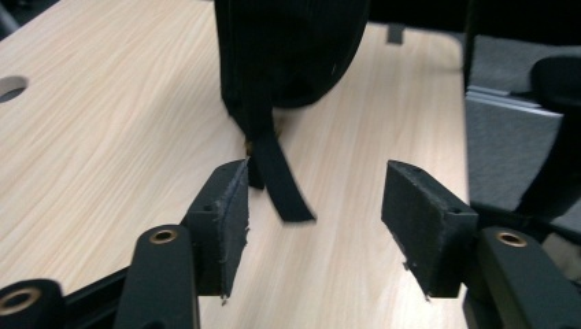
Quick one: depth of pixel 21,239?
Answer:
It's roughly 24.4 cm from the lens.
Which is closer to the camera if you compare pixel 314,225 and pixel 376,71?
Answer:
Pixel 314,225.
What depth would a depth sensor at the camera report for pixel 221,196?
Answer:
Around 7.8 cm.
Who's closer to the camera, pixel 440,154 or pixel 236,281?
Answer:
Pretty sure it's pixel 236,281.
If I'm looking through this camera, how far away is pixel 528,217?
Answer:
Pixel 528,217 sits about 45.9 cm away.
